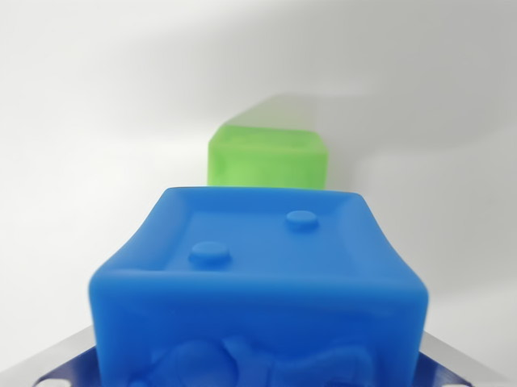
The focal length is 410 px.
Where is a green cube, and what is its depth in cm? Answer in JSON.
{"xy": [246, 156], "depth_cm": 18.1}
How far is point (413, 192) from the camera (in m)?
0.235
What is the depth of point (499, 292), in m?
0.253
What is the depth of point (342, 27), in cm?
21.1
